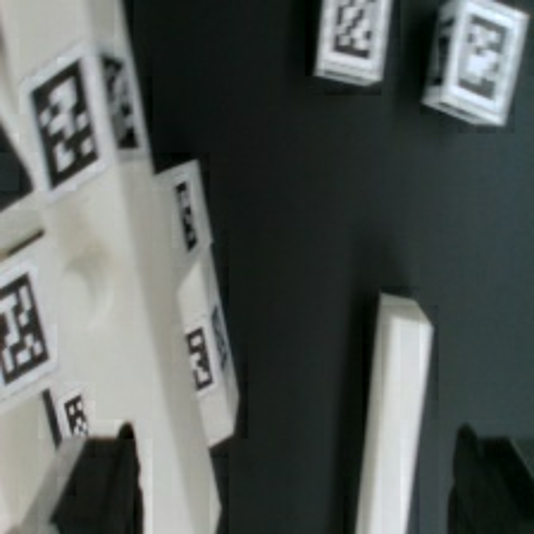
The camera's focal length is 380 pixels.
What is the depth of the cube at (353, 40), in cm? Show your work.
Physical span ≈ 3.2 cm
Endpoints: (321, 37), (385, 44)
Apparent span = √((385 - 321)² + (44 - 37)²) = 64 px
Depth = focal length · physical span / apparent span = 380 · 3.2 / 64 = 19.0 cm
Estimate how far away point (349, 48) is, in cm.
19.0
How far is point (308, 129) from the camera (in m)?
0.225
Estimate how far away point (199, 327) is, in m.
0.210
